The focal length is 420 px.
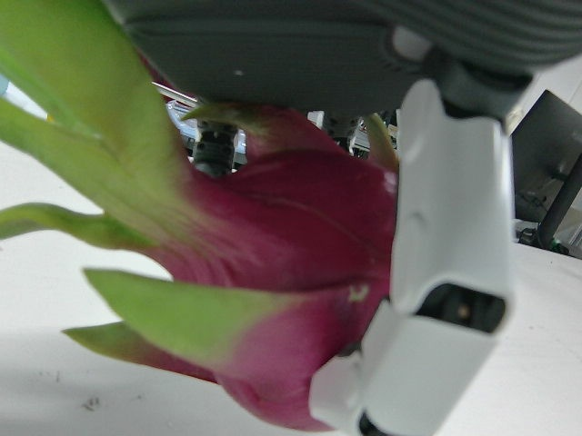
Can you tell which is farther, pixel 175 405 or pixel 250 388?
pixel 175 405

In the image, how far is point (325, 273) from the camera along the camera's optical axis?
0.359ft

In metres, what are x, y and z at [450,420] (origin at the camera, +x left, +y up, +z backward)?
(-0.110, -0.142, -0.292)

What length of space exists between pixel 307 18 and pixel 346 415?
0.078 metres

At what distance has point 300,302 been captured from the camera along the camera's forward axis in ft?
0.341

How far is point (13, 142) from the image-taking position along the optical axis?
0.102 meters

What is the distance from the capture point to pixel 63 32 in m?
0.082

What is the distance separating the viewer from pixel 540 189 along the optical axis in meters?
1.125

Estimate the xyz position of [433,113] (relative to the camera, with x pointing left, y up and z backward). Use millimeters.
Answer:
(-26, 19, -78)

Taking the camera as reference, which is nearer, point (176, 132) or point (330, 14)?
point (330, 14)

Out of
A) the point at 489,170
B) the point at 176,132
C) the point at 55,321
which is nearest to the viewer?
the point at 489,170

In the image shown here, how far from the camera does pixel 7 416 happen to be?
0.584ft

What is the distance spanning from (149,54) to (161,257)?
55 millimetres

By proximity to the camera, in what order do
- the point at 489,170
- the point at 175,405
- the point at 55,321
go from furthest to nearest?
the point at 55,321, the point at 175,405, the point at 489,170

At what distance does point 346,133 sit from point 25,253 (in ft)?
0.764

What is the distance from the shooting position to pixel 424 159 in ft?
0.254

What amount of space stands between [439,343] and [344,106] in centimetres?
6.2

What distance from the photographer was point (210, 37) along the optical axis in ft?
0.269

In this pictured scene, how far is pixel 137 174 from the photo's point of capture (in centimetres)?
10.5

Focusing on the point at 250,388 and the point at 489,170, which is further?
the point at 250,388

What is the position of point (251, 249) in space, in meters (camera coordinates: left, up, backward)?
(0.011, -0.009, -0.109)

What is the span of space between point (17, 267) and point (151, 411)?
0.134 m

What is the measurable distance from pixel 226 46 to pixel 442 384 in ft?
0.255
